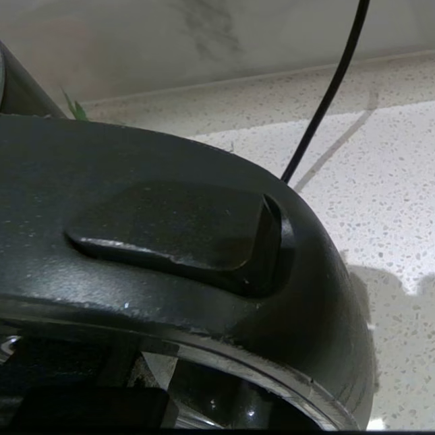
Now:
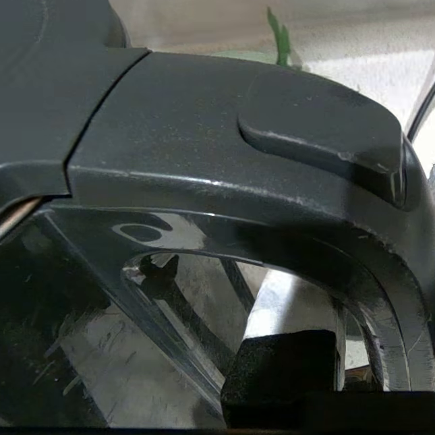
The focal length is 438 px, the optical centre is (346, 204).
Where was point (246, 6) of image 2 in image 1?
[48, 79]
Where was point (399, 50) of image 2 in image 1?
[262, 124]
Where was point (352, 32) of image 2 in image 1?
[198, 104]
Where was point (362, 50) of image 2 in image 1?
[214, 125]
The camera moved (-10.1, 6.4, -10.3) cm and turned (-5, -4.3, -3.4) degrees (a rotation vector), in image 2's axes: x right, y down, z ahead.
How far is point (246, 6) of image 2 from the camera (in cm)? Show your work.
Match in image 1: (48, 79)
Lens distortion: small
Without the rotation = (48, 79) rotated by (5, 4.3, 3.4) degrees = (95, 27)
Shift in x = 95 − 246 = -151 px
Pixels from centre = 95 − 346 = -251 px
Depth = (focal length × move right − pixels from centre × move ahead) ÷ shift = (438 × (-10.1) − (-251) × (-10.3)) ÷ (-151) = (-4423.8 − 2585.3) ÷ (-151) = -7009.1 ÷ (-151) = 46.4 cm
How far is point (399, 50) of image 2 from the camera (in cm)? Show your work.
Match in image 1: (262, 124)
Lens distortion: small
Without the rotation = (262, 124) rotated by (5, 4.3, 3.4) degrees = (300, 81)
Shift in x = 300 − 399 = -99 px
Pixels from centre = 300 − 346 = -46 px
Depth = (focal length × move right − pixels from centre × move ahead) ÷ shift = (438 × (-10.1) − (-46) × (-10.3)) ÷ (-99) = (-4423.8 − 473.8) ÷ (-99) = -4897.6 ÷ (-99) = 49.5 cm
